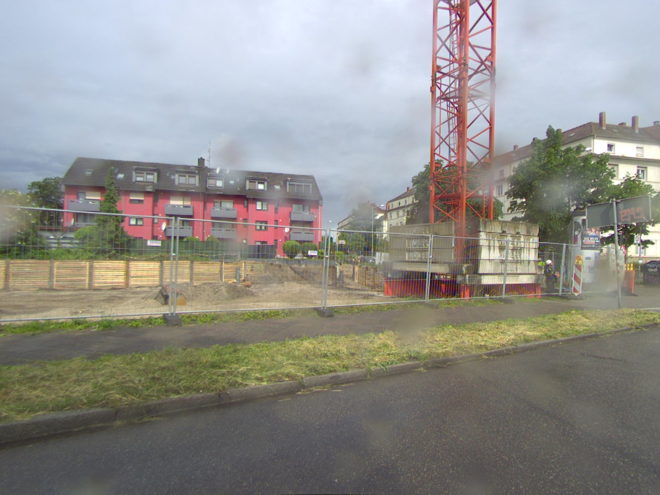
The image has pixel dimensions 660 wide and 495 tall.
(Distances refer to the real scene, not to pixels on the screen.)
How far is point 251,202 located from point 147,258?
2070 cm

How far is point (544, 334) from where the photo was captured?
796cm

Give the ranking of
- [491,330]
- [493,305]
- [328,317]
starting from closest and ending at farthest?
1. [491,330]
2. [328,317]
3. [493,305]

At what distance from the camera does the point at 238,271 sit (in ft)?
147

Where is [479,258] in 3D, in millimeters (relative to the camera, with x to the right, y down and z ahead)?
(5811, 394, 15817)

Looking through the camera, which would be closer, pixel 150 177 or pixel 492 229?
pixel 492 229

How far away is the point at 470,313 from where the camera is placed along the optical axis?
9.95 m

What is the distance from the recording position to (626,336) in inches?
317

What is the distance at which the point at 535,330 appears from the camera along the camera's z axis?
791 cm

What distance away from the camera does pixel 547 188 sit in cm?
2412

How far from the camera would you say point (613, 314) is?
1005cm

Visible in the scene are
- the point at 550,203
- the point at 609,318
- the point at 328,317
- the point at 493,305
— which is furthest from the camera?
the point at 550,203

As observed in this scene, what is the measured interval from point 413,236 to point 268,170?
49.5 metres

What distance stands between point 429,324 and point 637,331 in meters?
4.40

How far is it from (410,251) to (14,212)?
118 feet

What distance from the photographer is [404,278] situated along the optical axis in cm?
1953

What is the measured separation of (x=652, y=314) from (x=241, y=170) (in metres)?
58.1

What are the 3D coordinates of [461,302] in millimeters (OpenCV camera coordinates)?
(3833, 1553, 11842)

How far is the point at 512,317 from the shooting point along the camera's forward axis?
30.2 feet

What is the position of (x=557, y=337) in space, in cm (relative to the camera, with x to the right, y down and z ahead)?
(440, 167, 787)

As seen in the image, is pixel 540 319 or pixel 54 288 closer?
pixel 540 319

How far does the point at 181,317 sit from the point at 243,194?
51798 mm
